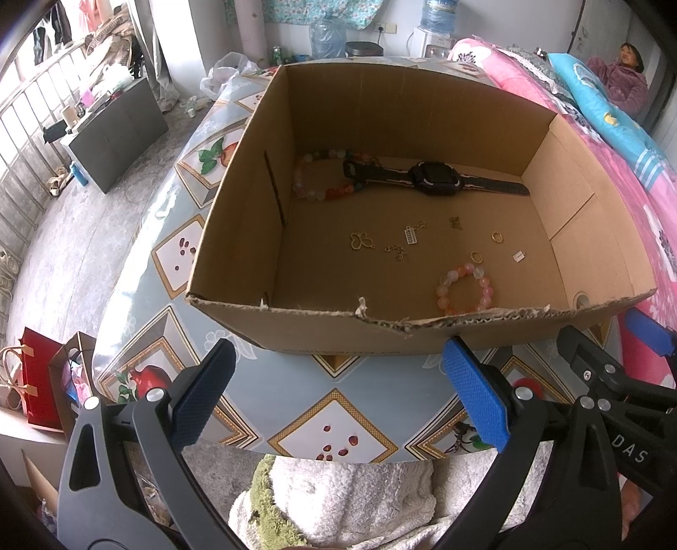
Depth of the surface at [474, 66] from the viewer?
462 millimeters

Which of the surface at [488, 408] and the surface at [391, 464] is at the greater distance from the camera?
the surface at [391, 464]

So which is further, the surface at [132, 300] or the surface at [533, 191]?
the surface at [533, 191]

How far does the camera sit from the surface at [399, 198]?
247 millimeters

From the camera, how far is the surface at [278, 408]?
169 millimeters

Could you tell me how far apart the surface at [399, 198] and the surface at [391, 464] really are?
245 millimeters

